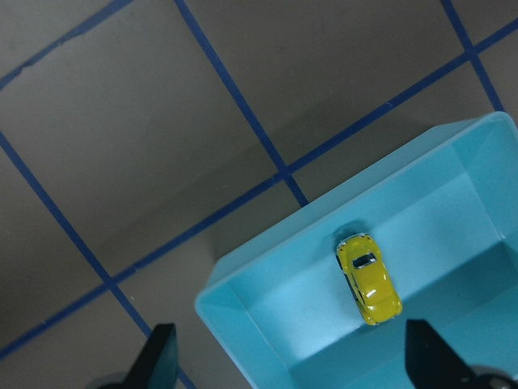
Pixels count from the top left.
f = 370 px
The car located at <358, 254> lies roughly 0.266 meters from the fingertips.
